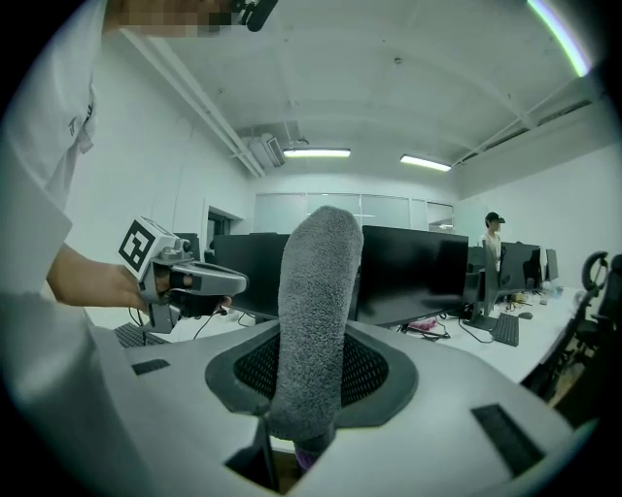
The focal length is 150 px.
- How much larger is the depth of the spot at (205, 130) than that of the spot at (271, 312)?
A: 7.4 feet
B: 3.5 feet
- B
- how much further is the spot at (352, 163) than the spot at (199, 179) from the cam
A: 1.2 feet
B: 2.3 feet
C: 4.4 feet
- C
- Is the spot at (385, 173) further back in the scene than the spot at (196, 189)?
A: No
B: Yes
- B
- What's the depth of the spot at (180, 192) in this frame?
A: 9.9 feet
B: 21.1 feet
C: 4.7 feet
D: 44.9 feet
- C
